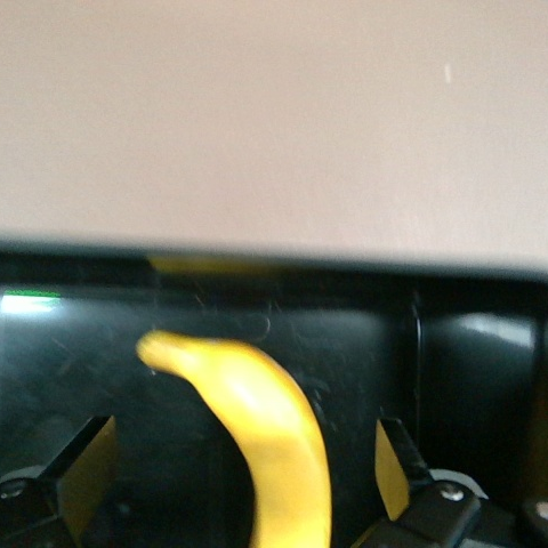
Tell me whether the hand should shift up or down, as the wrist camera sees it, to point at the banana.
up
